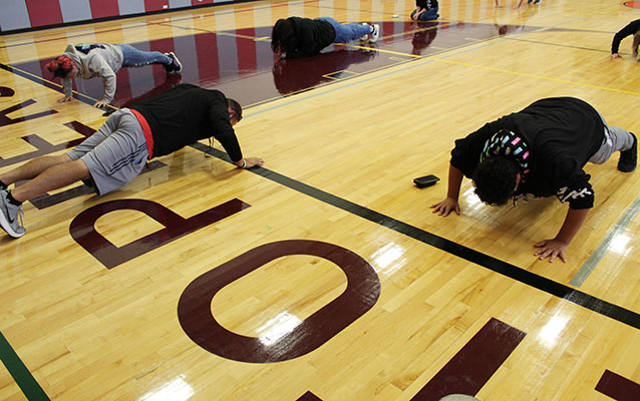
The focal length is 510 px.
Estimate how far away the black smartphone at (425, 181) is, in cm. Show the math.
Opposite edges: (414, 184), (439, 178)
Physical size across the view ≈ 18.2 cm
Size in pixels = √((439 - 414)² + (184 - 178)²) = 26 px
Distance from the camera = focal length · physical size / size in pixels = 510 · 18.2 / 26 = 357.0 cm
